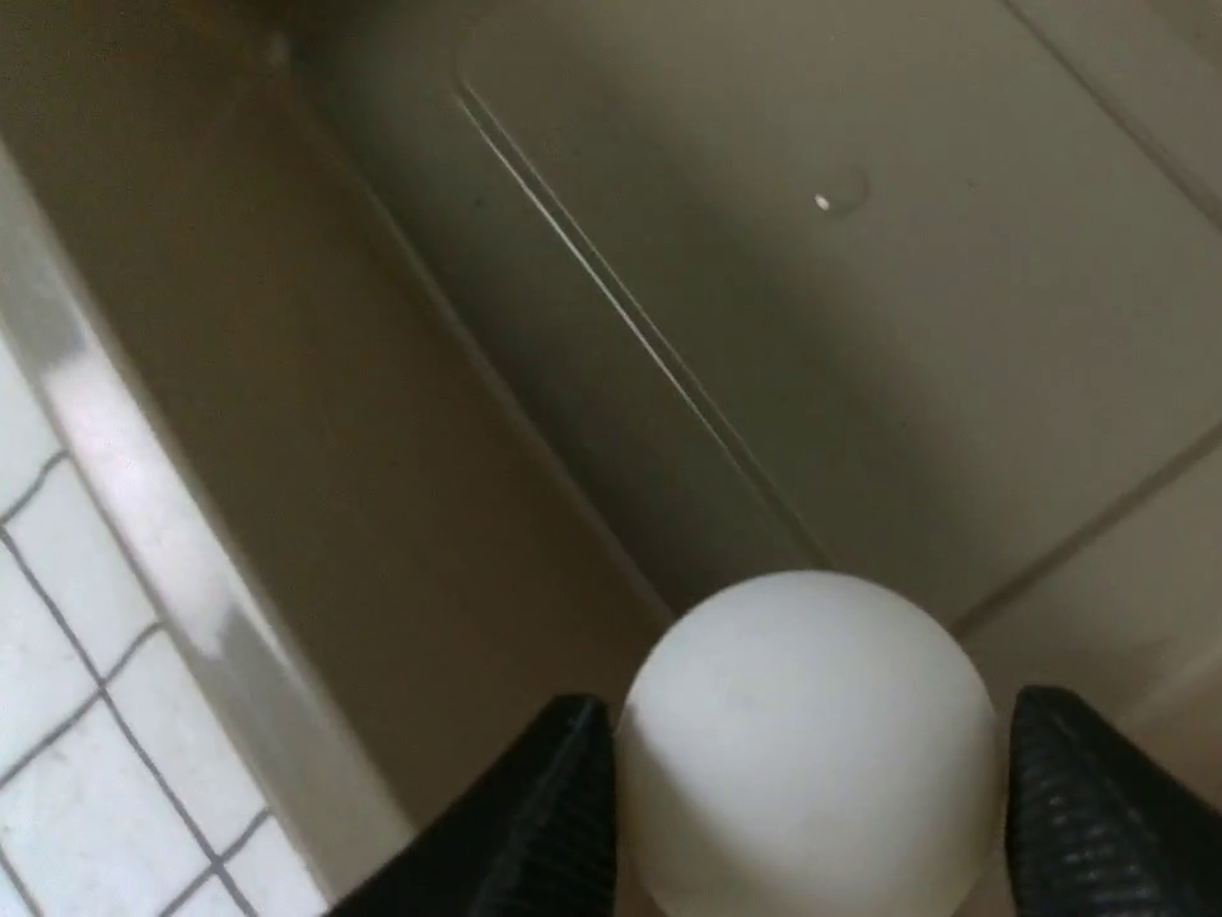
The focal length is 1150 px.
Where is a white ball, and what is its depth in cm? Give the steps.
Position in the image: (810, 734)
Opposite edges: (618, 744), (997, 744)
Span in the image = 997 − 618 = 379 px
Actual span ≈ 3.6 cm
Distance = focal length × actual span ÷ span in the image = 1150 × 3.6 ÷ 379 = 10.9 cm
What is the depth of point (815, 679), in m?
0.107
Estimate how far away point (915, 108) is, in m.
0.242
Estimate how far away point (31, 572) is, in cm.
27.7
